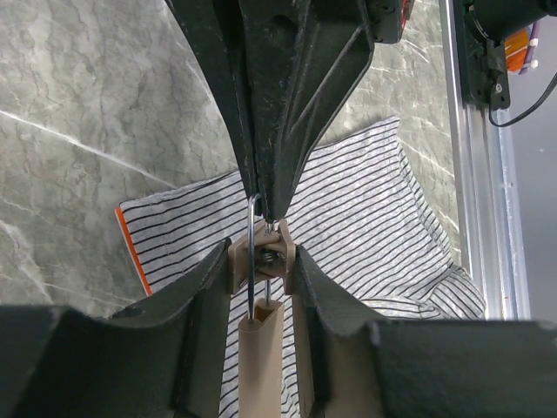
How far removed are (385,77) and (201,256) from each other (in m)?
0.23

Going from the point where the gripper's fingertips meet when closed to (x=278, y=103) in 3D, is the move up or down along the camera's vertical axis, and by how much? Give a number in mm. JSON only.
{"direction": "up", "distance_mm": 50}

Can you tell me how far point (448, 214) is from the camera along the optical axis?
0.33m

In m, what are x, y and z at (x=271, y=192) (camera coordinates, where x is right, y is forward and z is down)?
(-0.002, 0.130, -0.007)

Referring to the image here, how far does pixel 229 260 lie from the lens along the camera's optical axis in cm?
13.0

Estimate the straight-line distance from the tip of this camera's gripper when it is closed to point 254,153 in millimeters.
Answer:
46

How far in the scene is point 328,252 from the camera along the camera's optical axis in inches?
10.34

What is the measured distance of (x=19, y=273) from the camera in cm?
18.2

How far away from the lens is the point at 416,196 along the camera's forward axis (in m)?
0.31

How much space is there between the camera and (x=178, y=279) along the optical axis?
10.1 cm

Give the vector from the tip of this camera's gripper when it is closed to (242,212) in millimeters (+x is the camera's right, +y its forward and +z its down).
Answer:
(-18, 88, -17)

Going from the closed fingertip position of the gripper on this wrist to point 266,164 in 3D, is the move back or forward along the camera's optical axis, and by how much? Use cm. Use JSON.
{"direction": "back", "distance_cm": 2.7}

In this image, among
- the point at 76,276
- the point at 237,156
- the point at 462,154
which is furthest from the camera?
the point at 462,154

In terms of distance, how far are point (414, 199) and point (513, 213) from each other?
0.491 ft

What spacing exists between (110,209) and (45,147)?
0.05 m

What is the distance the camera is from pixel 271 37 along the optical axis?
8.8cm

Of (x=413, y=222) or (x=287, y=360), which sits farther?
(x=413, y=222)

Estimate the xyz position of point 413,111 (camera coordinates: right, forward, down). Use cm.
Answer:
(13.1, 32.5, -9.6)

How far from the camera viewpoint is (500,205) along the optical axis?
0.36m

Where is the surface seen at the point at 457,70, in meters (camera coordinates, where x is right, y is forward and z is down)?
(0.192, 0.360, -0.150)

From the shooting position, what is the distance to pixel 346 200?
0.28m

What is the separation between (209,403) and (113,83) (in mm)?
200

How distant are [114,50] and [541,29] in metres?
0.50

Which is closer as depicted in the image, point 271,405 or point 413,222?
point 271,405

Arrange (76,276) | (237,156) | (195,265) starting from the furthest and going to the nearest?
(195,265), (76,276), (237,156)

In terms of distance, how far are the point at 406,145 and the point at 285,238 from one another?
0.735 ft

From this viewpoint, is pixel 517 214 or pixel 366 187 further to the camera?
pixel 517 214
